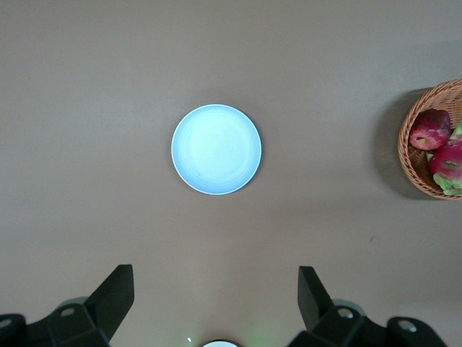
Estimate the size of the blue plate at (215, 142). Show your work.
True size ≈ 19.9 cm
Edges: (184, 117), (248, 181)
Size in pixels = √((248 - 184)² + (181 - 117)²) = 91 px
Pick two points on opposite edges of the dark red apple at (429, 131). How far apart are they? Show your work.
True size ≈ 8.3 cm
Edges: (429, 109), (429, 150)
Size in pixels = 150 - 109 = 41 px
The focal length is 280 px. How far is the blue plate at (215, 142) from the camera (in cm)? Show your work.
Distance from the camera = focal length × true size / size in pixels = 280 × 19.9 / 91 = 61.2 cm
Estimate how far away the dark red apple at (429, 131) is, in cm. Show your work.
Distance from the camera = focal length × true size / size in pixels = 280 × 8.3 / 41 = 56.7 cm
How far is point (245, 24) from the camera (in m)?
0.601
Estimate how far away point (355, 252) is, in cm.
66.7
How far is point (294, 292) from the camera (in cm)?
68.5
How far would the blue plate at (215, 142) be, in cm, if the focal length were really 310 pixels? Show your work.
Distance from the camera = focal length × true size / size in pixels = 310 × 19.9 / 91 = 67.8 cm
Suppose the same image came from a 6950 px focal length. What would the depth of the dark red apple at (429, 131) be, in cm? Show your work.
Distance from the camera = focal length × true size / size in pixels = 6950 × 8.3 / 41 = 1407.0 cm
